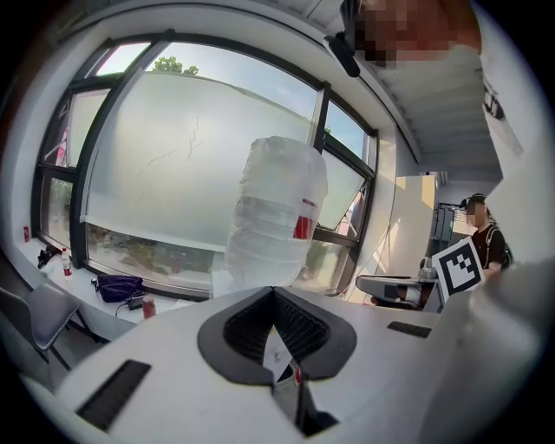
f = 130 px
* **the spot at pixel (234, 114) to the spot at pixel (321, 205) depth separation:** 15.2 in
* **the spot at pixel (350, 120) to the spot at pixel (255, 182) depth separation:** 36.4 in
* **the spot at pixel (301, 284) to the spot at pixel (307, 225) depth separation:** 39.1 in
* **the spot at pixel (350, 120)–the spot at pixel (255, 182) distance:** 69.6 in
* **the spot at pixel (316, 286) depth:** 55.3 in
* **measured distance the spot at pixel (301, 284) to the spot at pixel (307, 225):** 47.8 in
